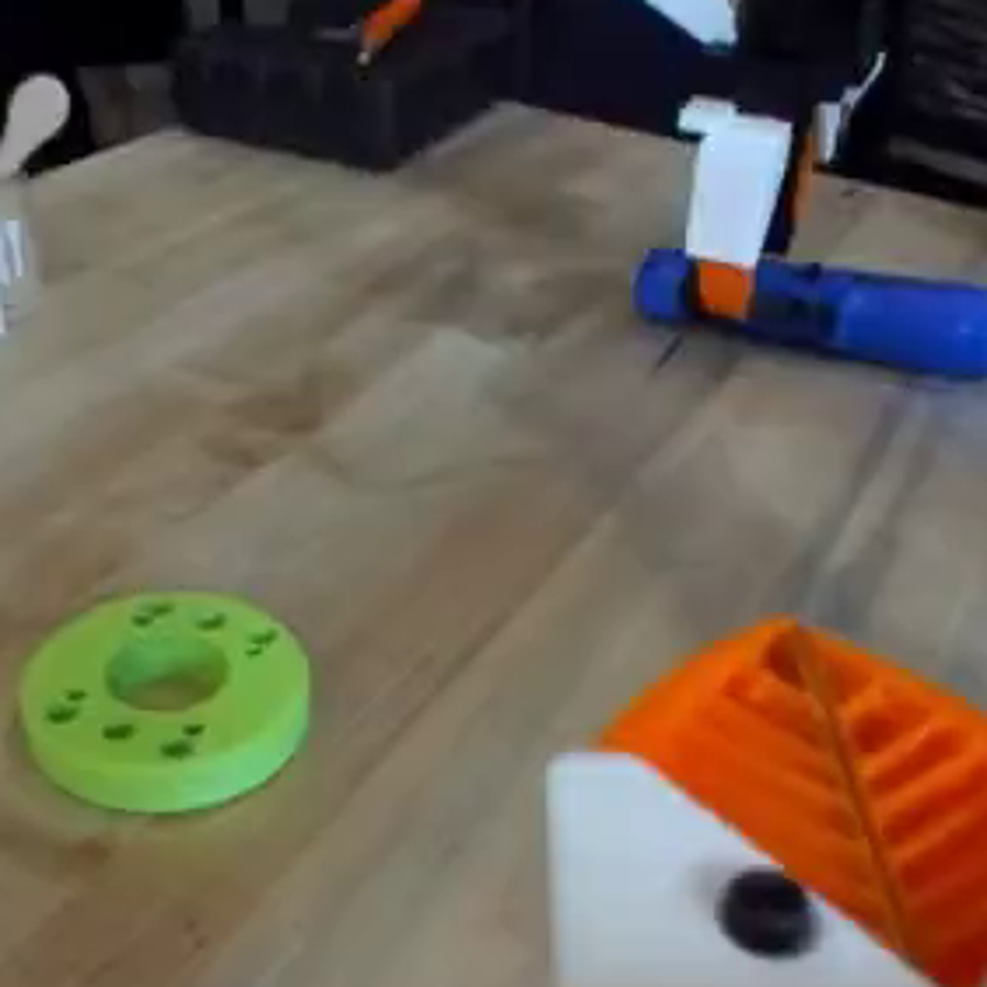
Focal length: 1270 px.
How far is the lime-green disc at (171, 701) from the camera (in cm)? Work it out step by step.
Real size: about 8.8 cm
Edges: (19, 701), (306, 701)
Size in the image = 306 - 19 = 287 px
Depth = focal length * real size / size in the image = 1270 * 8.8 / 287 = 38.9 cm
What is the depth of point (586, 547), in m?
0.52
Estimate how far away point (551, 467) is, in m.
0.56
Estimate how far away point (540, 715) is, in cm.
43.4
